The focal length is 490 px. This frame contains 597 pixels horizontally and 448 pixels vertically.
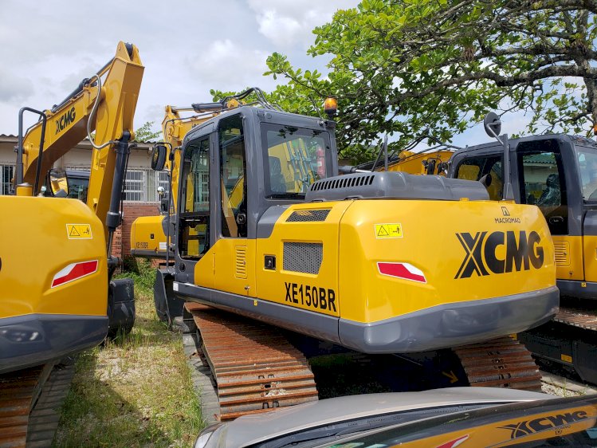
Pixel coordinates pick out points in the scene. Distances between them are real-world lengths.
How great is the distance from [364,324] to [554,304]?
1664 millimetres

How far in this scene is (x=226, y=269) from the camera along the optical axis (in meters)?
4.42

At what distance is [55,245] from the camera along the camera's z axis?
2925mm

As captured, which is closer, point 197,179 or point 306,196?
point 306,196

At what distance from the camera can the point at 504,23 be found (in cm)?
688

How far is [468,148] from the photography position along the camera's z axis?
20.4ft

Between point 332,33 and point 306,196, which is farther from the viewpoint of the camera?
point 332,33

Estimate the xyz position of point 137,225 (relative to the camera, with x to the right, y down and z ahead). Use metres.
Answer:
(-3.50, 0.04, 10.75)

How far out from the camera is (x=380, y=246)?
3.02 metres

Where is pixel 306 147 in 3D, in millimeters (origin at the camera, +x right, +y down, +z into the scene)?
(74, -712, 4578)

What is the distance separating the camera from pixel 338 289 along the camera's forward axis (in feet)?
10.5

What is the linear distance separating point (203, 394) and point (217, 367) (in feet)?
2.34

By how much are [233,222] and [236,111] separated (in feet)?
3.23

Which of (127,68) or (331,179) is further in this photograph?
(127,68)

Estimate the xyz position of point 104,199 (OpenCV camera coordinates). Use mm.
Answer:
(-2429, -305, 6201)

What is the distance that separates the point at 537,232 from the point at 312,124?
2150 mm

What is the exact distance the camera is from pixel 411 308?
301 cm

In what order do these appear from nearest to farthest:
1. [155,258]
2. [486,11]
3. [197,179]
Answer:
1. [197,179]
2. [486,11]
3. [155,258]

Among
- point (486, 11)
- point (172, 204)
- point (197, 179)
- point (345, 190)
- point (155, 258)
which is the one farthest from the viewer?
point (155, 258)

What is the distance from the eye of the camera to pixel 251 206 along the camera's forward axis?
411 cm

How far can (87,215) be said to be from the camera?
3.26 m

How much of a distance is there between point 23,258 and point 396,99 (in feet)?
19.7

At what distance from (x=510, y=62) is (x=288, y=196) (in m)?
6.40
